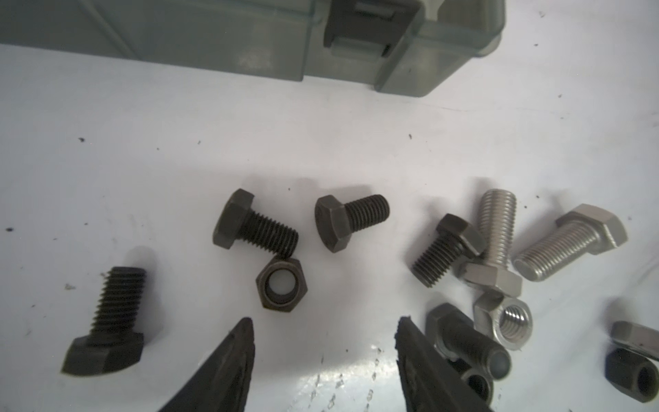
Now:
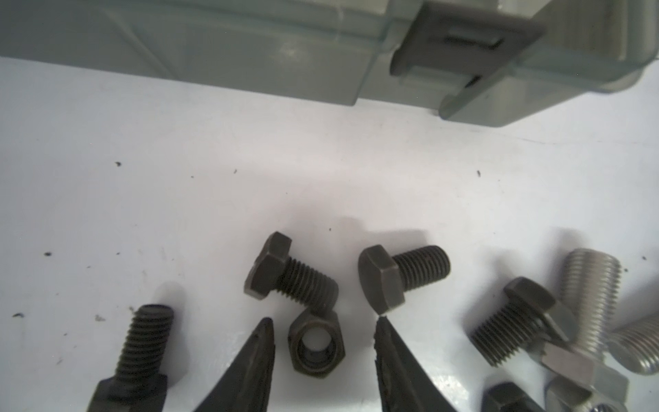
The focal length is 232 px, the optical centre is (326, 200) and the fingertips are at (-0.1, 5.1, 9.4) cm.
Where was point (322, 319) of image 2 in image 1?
[285, 261]
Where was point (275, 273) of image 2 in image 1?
[239, 218]
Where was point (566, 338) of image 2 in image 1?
[477, 253]
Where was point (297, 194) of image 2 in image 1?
[257, 160]
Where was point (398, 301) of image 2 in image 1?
[346, 234]
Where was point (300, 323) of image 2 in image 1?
[266, 268]
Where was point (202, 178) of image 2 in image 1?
[167, 150]
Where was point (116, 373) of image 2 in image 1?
[92, 326]
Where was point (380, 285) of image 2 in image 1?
[330, 222]
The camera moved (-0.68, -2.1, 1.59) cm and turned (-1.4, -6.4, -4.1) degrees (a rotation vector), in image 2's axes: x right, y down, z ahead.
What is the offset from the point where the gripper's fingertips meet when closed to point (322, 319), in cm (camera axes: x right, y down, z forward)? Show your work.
Same point in image 1: (285, 261)
Lens distortion: small
Corrected for the turn = (285, 261) rotated by (1.4, 6.4, 4.1) degrees = (308, 252)
Disparity in y = 252 - 319 = -67 px
Pixels from centre = 252 - 200 = 52 px
Depth = (focal length * move down - pixels from centre * move ahead) / disparity = (232 * (-2.1) - 52 * 1.59) / (-67) = (-487.2 - 82.68) / (-67) = -569.88 / (-67) = 8.5 cm
Right of the camera ≈ -0.1 cm
Down from the camera ≈ 4.1 cm
From the fingertips = (right, down, depth) - fingertips = (-0.1, 4.1, 8.5) - (-0.1, 5.1, 9.4) = (0.0, -1.0, -0.9) cm
Would closing now pinch that exact spot? maybe
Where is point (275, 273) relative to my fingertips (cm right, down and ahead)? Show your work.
Same point in image 1: (239, 218)
Lens distortion: small
Corrected for the turn = (239, 218) rotated by (1.4, 6.4, 4.1) degrees = (267, 207)
Disparity in y = 207 - 273 = -66 px
Pixels from centre = 207 - 200 = 7 px
Depth = (focal length * move down - pixels from centre * move ahead) / disparity = (232 * (-2.1) - 7 * 1.59) / (-66) = (-487.2 - 11.13) / (-66) = -498.33 / (-66) = 7.6 cm
Right of the camera ≈ -1.7 cm
Down from the camera ≈ 2.2 cm
From the fingertips = (right, down, depth) - fingertips = (-1.7, 2.2, 7.6) - (-0.1, 5.1, 9.4) = (-1.6, -2.9, -1.8) cm
Would closing now pinch that exact spot? no
